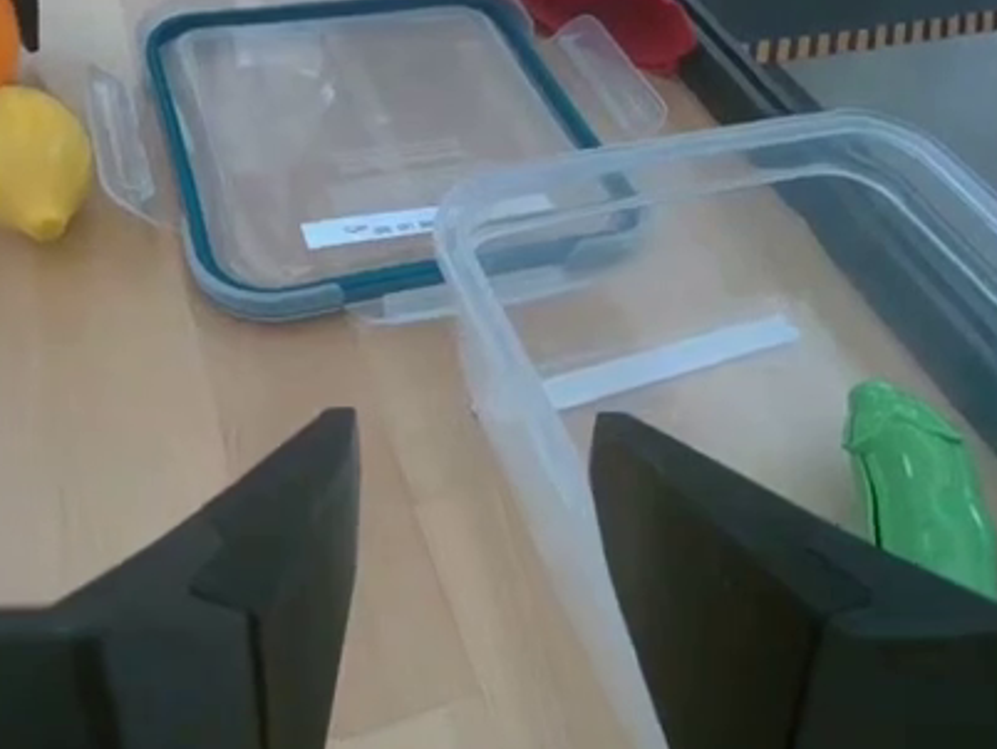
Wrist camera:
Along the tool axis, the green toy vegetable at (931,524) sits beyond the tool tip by 0.084 metres.
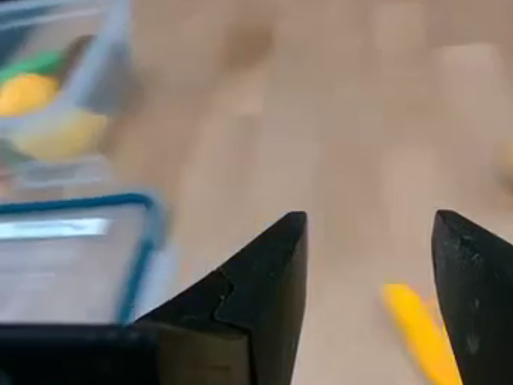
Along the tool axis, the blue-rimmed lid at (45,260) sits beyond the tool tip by 0.157 metres.
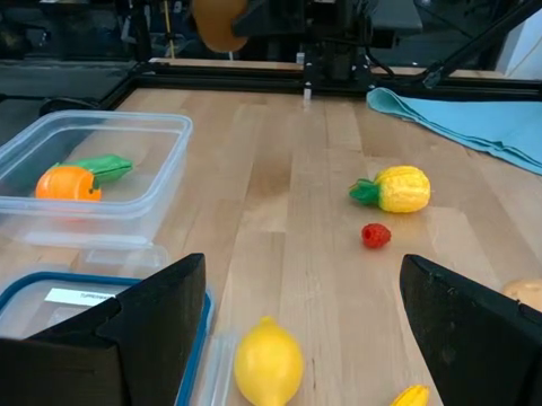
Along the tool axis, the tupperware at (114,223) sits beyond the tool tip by 0.187 metres.
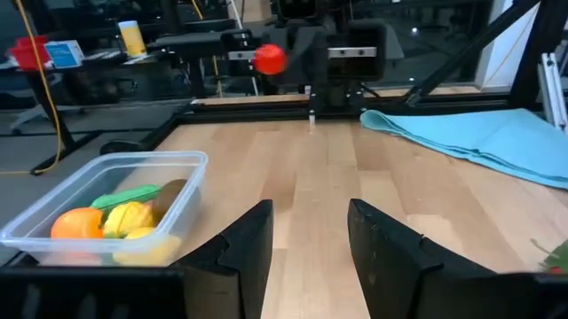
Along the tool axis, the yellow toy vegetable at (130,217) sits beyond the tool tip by 0.180 metres.
